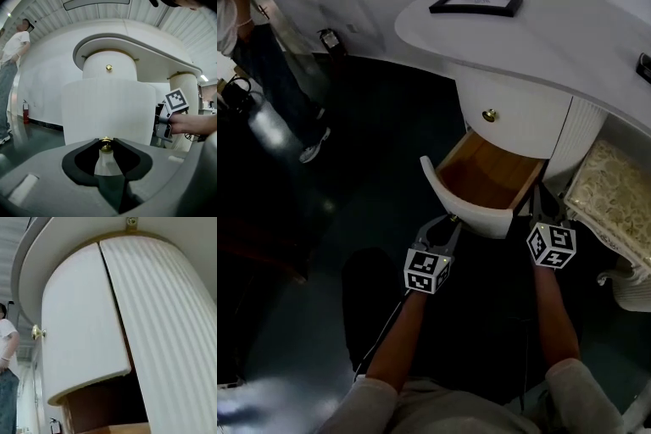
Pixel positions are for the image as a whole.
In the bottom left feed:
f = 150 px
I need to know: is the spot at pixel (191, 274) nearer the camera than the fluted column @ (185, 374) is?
no

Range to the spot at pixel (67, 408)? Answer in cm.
~29cm

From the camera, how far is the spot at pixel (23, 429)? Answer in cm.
~328cm

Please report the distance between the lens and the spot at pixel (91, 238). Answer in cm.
~27cm

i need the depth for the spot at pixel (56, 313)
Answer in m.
~0.23m

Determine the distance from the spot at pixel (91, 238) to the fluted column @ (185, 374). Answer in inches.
~11in

